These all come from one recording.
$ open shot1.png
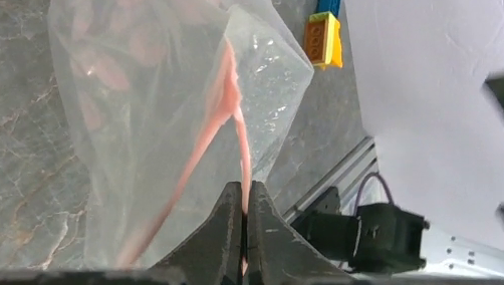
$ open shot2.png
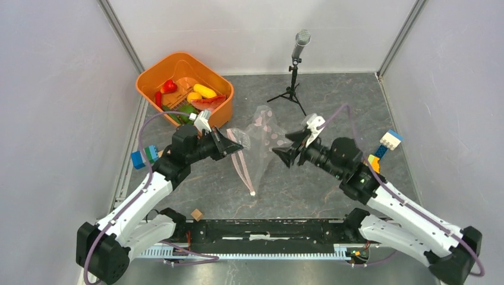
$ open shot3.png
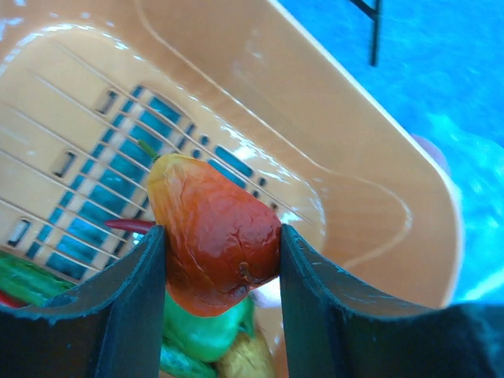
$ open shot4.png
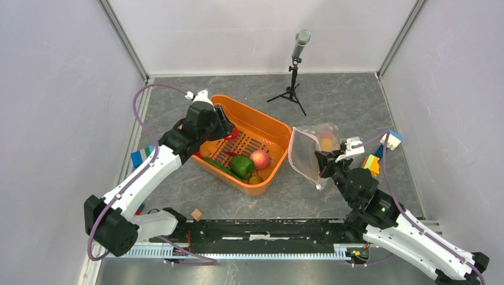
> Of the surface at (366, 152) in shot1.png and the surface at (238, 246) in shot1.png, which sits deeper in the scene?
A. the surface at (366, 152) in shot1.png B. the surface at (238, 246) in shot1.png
A
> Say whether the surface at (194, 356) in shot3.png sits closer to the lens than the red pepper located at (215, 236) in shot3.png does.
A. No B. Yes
A
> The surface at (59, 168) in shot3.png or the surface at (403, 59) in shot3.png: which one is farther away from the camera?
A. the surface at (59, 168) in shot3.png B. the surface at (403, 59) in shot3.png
B
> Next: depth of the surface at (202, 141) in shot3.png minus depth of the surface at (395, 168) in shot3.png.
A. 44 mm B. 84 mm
A
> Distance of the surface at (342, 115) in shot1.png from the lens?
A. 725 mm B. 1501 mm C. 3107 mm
A
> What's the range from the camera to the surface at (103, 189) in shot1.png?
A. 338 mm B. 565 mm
A
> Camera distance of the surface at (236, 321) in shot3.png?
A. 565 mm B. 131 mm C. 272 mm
C
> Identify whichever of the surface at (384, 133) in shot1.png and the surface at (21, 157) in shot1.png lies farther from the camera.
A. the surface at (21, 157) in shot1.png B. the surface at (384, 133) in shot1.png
B
